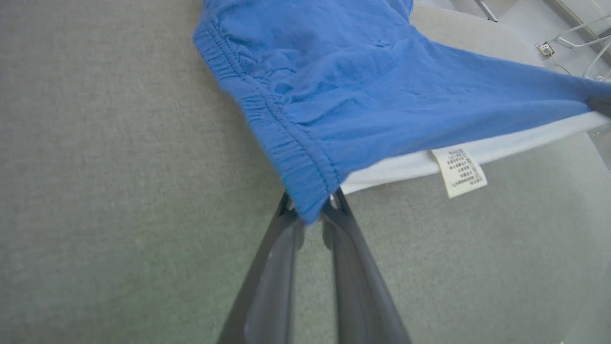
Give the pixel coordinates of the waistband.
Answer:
[289,143]

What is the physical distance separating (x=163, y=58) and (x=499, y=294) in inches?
12.98

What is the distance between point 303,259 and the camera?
5.71 inches

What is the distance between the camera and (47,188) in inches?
4.64

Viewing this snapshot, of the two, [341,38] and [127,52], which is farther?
[341,38]

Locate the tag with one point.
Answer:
(459, 172)

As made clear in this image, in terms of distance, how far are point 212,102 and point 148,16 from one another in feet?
0.307

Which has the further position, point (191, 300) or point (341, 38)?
point (341, 38)

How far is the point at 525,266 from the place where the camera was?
0.695ft

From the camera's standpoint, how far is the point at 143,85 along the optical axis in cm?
15.5

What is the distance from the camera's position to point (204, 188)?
143 millimetres

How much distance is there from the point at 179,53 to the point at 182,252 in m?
0.142

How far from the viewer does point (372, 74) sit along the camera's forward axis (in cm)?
21.4

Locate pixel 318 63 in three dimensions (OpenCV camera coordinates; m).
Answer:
(0.012, -0.081, 0.188)

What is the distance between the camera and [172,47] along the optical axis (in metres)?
0.174

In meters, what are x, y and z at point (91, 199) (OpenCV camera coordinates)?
(-0.115, 0.020, 0.122)

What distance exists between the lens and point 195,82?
0.549 feet

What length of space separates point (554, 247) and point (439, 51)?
248 millimetres

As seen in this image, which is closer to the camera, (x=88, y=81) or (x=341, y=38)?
(x=88, y=81)

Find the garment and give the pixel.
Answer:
(382,96)
